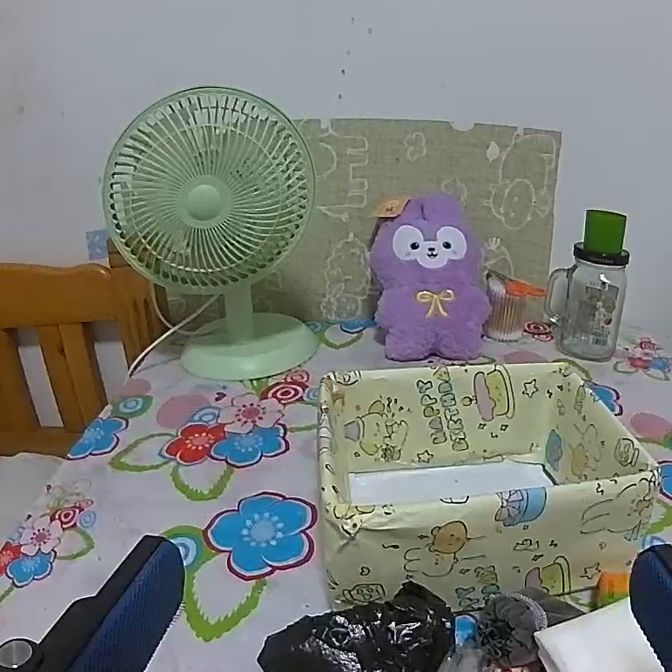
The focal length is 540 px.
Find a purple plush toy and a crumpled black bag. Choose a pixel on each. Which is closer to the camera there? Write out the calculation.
Purple plush toy: pixel (425, 279), depth ~ 62.8 cm
Crumpled black bag: pixel (357, 649), depth ~ 25.0 cm
Comparison: 25.0 < 62.8
Closer to the camera: crumpled black bag
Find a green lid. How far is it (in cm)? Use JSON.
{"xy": [604, 231], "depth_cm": 59.6}
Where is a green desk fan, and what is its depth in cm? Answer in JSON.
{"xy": [213, 223], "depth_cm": 47.1}
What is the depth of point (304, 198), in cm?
50.7
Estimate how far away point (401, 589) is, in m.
0.283
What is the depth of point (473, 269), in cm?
65.1
